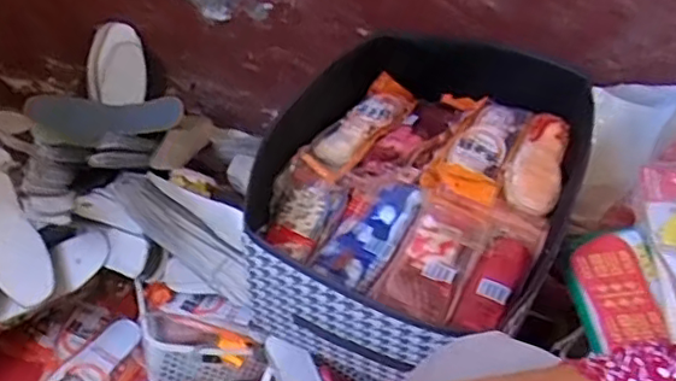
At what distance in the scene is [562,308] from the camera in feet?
2.990

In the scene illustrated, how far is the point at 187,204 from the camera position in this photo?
93.2 cm

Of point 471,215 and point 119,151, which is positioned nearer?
point 471,215

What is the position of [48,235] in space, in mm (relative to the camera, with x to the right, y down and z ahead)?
(-391, 61, 916)

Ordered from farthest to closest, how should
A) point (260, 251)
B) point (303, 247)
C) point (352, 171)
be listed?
point (352, 171)
point (303, 247)
point (260, 251)

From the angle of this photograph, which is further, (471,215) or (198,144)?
(198,144)

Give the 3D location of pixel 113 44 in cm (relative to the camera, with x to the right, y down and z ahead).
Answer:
(-37.8, -24.7, 114.6)

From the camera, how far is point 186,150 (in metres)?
1.065

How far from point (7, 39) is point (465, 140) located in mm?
861

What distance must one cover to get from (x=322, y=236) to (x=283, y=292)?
107mm

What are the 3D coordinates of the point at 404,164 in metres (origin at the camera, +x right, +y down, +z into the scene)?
(0.086, -0.034, 0.890)

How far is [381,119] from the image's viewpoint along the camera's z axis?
3.062ft

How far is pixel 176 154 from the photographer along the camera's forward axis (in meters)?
1.039

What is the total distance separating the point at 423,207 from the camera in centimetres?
80.6

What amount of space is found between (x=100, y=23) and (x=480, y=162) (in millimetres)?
721

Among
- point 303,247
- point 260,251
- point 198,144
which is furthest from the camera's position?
point 198,144

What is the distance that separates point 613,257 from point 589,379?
42.2 cm

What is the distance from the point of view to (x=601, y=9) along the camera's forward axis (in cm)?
111.0

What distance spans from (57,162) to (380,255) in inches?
19.55

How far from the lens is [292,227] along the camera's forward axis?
819 millimetres

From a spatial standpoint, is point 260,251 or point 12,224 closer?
point 260,251

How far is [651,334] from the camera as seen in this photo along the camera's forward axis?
67.6 cm

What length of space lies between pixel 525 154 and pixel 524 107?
0.096 m
